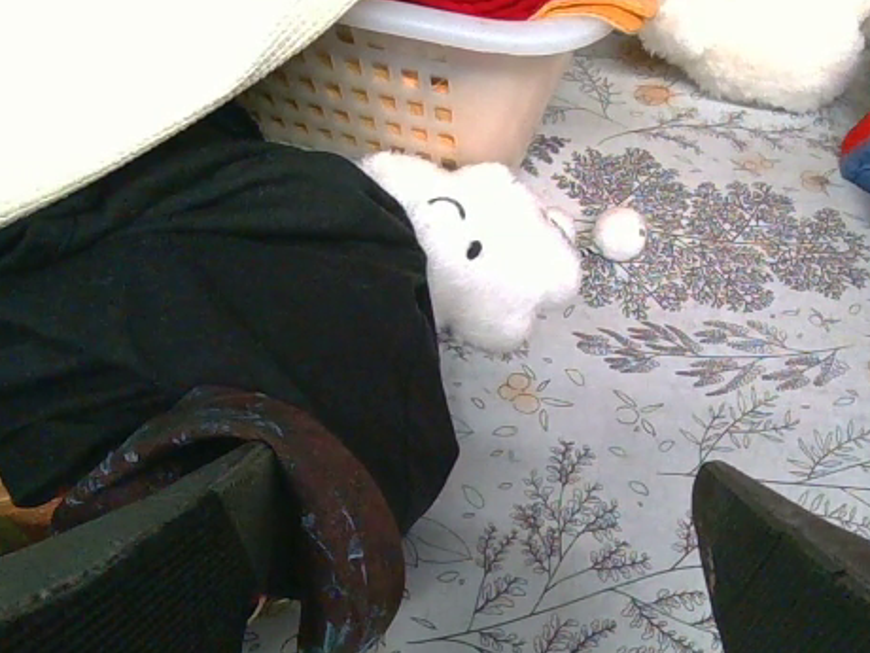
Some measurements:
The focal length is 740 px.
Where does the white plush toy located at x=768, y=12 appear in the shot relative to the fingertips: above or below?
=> above
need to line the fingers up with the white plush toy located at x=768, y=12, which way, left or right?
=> right
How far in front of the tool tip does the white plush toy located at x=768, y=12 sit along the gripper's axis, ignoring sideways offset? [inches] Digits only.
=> 10.8
